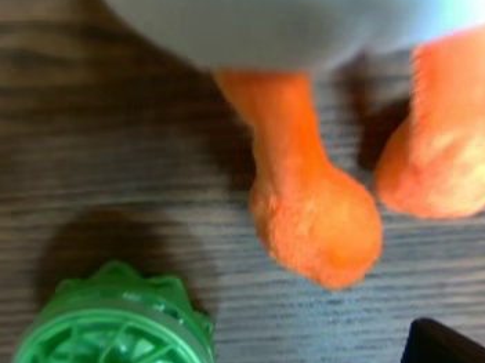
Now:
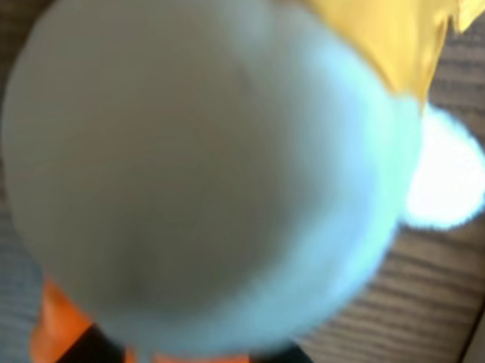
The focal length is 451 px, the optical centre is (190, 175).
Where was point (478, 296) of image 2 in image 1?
out of view
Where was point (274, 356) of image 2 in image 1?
on the gripper
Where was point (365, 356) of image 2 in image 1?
out of view
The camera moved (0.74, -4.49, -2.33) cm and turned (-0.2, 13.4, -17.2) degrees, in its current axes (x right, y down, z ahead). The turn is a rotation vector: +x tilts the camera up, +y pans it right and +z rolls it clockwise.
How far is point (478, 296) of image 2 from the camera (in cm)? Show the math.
Same point in image 1: out of view, so can't triangulate
Estimated depth ≈ 14.9 cm
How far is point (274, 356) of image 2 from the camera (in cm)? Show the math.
Same point in image 1: it moves with the camera, so can't triangulate
Estimated depth ≈ 7.5 cm
